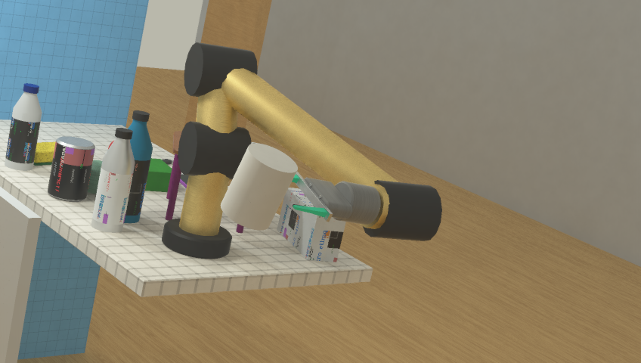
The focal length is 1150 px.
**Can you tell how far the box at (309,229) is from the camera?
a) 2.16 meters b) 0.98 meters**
a) 2.16 meters

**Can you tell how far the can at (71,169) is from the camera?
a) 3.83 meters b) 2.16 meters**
b) 2.16 meters

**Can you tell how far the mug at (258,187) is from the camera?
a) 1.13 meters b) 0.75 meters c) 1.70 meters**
c) 1.70 meters

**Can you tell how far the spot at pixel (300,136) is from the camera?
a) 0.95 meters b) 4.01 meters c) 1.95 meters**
c) 1.95 meters

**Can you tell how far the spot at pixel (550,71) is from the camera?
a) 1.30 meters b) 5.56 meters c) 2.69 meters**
b) 5.56 meters

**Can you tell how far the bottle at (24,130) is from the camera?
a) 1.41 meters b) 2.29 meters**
b) 2.29 meters

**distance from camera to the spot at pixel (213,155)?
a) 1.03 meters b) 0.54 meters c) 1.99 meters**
c) 1.99 meters

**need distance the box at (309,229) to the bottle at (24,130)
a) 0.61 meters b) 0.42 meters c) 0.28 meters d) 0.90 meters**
a) 0.61 meters

